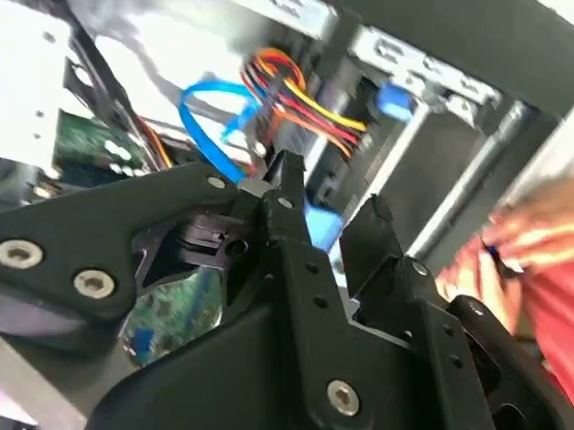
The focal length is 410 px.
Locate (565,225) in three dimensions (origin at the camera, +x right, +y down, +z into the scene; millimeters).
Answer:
(274, 11, 391)

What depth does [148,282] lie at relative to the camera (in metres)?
0.099

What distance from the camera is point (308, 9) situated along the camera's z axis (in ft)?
0.501

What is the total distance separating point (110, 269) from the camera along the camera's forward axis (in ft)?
0.229

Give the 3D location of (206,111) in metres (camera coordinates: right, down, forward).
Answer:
(-0.065, -0.084, 0.333)

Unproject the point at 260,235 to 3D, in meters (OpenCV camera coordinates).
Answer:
(-0.007, 0.005, 0.112)

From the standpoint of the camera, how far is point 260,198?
123 mm

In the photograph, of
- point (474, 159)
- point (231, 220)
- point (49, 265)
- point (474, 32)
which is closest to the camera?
point (49, 265)

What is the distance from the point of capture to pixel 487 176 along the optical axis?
21.6 cm

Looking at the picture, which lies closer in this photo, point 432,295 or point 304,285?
point 304,285

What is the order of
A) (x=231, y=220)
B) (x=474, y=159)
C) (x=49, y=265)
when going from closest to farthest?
(x=49, y=265) < (x=231, y=220) < (x=474, y=159)

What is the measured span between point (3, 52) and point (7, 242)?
0.125 metres

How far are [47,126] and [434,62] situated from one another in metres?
0.161

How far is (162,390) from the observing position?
0.059m

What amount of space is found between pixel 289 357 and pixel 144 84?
0.293m

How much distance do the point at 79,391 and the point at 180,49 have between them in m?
0.281

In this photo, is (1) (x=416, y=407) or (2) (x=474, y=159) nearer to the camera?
(1) (x=416, y=407)

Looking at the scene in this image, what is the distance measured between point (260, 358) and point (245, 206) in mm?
55

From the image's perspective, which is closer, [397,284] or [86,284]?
[86,284]

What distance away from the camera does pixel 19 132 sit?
0.169 metres

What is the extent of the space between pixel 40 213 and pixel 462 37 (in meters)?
0.162

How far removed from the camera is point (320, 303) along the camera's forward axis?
0.267 ft

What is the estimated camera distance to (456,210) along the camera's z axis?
23.8 centimetres
